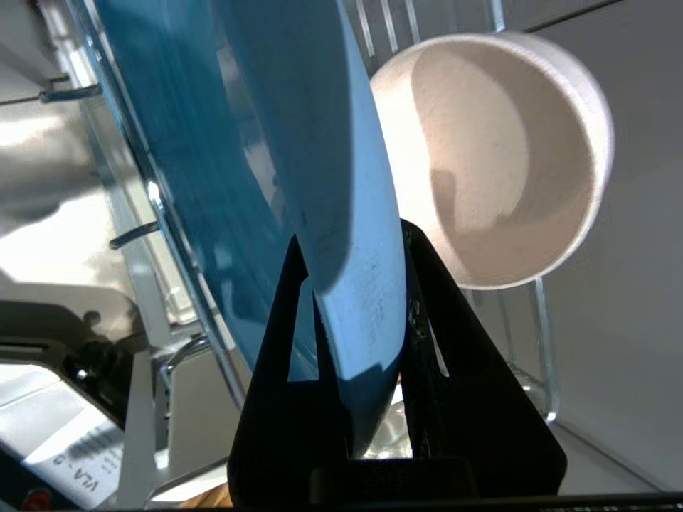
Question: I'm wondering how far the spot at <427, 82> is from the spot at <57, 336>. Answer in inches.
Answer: That's roughly 28.4 in.

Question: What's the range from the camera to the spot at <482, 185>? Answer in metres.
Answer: The depth is 0.231 m.

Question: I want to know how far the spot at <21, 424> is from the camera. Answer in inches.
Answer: 18.7 in or so.

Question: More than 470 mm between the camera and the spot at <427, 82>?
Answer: nope

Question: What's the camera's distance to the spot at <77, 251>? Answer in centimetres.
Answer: About 69.5 cm from the camera.

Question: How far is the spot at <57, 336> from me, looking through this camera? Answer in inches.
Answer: Approximately 27.8 in.

